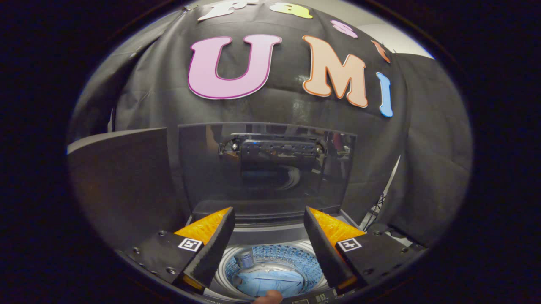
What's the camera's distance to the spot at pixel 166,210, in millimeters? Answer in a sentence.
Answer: From the lens, the spot at pixel 166,210 is about 179 millimeters away.
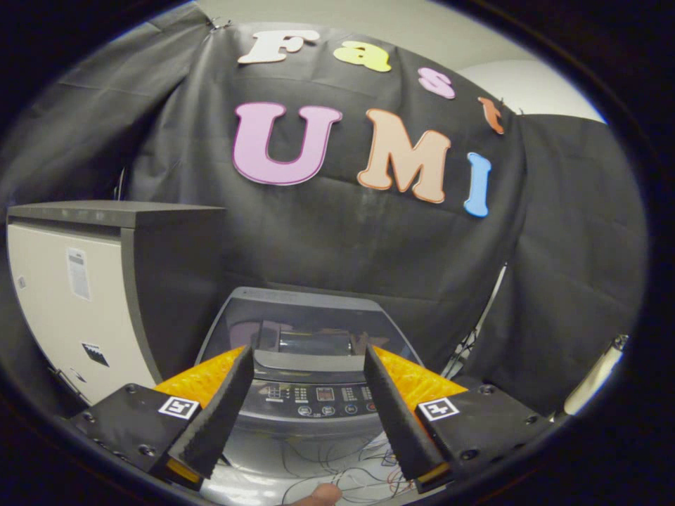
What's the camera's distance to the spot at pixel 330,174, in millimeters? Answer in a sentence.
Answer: From the lens, the spot at pixel 330,174 is about 388 millimeters away.
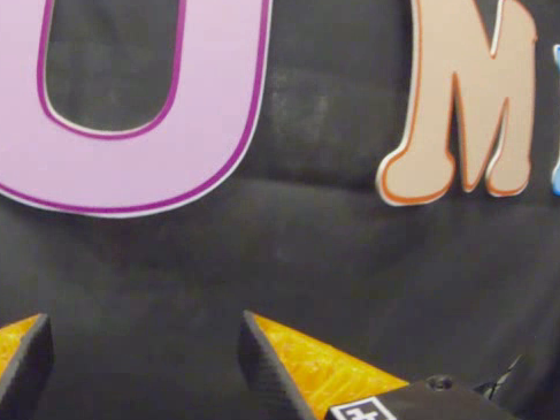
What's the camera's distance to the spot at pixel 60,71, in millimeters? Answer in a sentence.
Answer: From the lens, the spot at pixel 60,71 is about 218 millimeters away.
